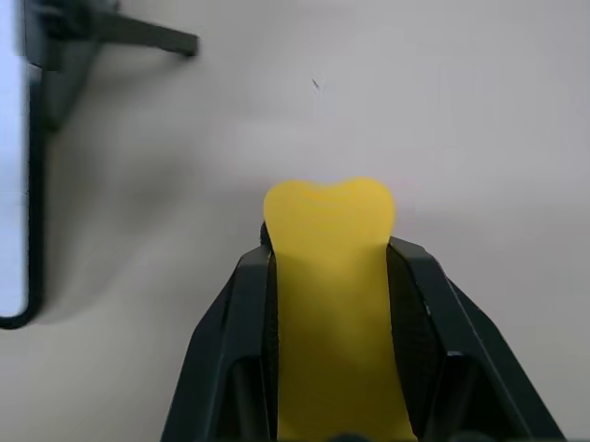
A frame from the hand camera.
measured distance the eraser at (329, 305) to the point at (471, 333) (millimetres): 32
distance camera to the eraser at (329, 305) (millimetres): 86
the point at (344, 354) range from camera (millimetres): 83
